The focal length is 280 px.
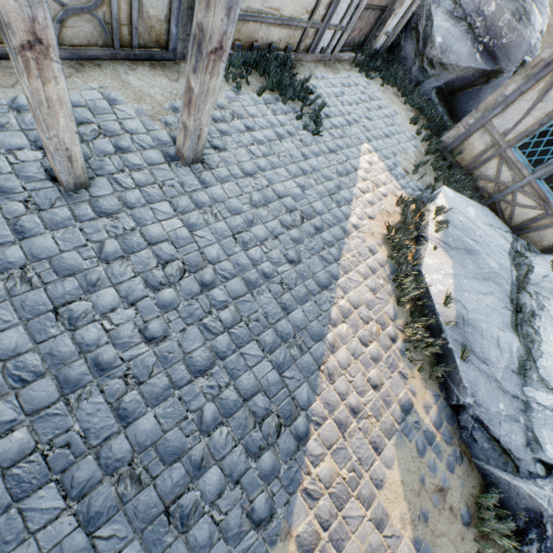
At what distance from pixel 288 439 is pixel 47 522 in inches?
79.9

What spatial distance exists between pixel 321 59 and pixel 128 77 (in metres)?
4.42

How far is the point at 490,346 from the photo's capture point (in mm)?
4273

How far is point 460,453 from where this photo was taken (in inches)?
151

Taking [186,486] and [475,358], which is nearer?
[186,486]

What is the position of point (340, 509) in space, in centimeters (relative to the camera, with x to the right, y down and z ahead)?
(68, 246, 292)

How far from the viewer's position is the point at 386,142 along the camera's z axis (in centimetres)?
616

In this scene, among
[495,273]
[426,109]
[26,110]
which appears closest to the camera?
[26,110]

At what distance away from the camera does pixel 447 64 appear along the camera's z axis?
280 inches

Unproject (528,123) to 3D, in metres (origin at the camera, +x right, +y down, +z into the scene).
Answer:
(5.16, -3.14, 5.66)

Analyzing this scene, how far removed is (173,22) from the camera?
3.84 m

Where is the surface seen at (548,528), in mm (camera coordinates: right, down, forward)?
(3344, 3099, 3402)

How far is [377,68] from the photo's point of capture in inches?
280

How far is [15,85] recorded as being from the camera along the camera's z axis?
10.3ft

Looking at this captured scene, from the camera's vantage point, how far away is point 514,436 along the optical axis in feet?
12.1

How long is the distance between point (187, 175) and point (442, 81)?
7.78 meters

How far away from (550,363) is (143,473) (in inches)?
223

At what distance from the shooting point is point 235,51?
189 inches

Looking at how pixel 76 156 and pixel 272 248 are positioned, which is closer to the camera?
pixel 76 156

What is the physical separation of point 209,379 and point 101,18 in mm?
4496

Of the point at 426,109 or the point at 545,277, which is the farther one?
the point at 426,109

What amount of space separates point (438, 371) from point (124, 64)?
628 cm

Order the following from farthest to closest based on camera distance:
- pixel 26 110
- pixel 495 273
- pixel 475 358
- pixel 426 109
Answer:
1. pixel 426 109
2. pixel 495 273
3. pixel 475 358
4. pixel 26 110
